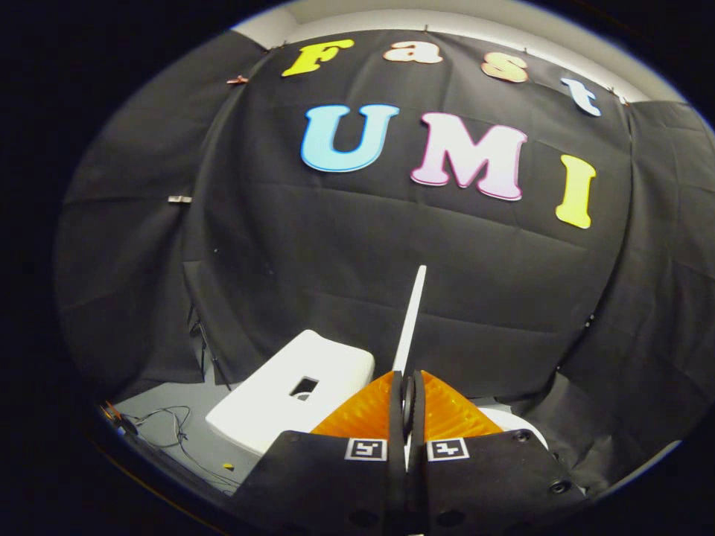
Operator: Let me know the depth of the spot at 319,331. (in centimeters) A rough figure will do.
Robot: 84 cm
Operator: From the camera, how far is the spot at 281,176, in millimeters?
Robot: 775 mm
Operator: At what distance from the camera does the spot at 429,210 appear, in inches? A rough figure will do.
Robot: 27 in
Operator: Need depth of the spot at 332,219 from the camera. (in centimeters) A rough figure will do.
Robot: 75 cm
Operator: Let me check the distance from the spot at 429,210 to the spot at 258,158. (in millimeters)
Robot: 678 mm
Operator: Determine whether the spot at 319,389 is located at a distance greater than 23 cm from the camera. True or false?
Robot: True
